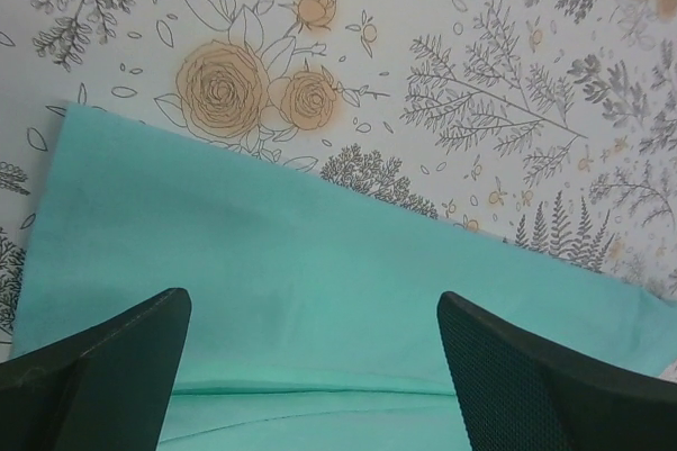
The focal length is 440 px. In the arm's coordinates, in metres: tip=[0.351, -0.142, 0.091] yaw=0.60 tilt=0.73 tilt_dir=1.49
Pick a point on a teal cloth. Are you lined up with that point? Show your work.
Teal cloth: at (314, 402)
Going straight down, the gripper lands at: (235, 238)
Error right in the picture ≈ 0.044 m
Error up in the picture ≈ -0.113 m
Picture right, in the arm's axes = (cos(yaw), sin(yaw)) = (cos(0.60), sin(0.60)) = (0.825, 0.565)
Picture up, in the arm's axes = (-sin(yaw), cos(yaw)) = (-0.565, 0.825)
Move = error right × picture right + error up × picture up = 0.044 × (0.825, 0.565) + (-0.113) × (-0.565, 0.825) = (0.100, -0.068) m
Target = tip + move = (0.351, -0.142) + (0.100, -0.068) = (0.451, -0.210) m
Distance to move = √(0.100² + (-0.068)²) = 0.121 m
Lined up (within 0.02 m)? 0.121 ≥ 0.02, so no
